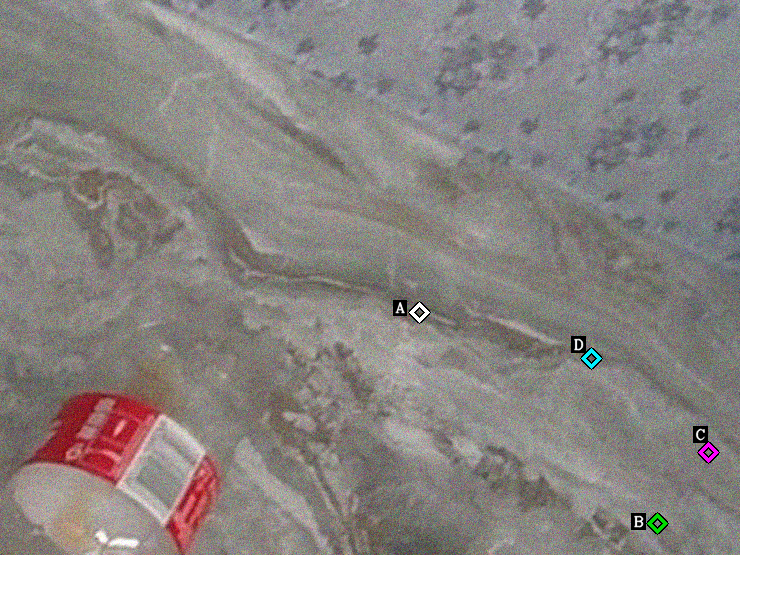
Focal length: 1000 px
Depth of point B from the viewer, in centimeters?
Approximately 53.3 cm
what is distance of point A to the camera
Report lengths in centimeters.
Approximately 50.3 cm
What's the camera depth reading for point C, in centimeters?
Approximately 59.0 cm
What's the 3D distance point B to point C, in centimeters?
Approximately 7.6 cm
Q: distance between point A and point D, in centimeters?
Approximately 12.0 cm
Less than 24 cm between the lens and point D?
No
